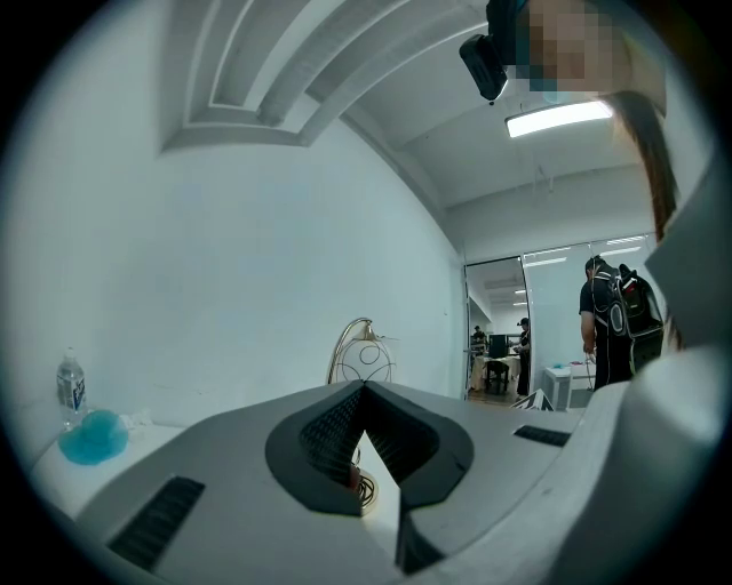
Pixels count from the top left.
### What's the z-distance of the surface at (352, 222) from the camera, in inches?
34.4 inches

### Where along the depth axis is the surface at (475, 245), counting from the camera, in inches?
93.4 inches

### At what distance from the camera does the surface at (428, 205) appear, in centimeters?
219.6 centimeters

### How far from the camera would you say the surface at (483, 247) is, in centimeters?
228.8 centimeters

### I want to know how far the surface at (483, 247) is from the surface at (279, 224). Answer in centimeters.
274.7 centimeters

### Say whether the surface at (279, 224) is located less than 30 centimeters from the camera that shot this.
Nope

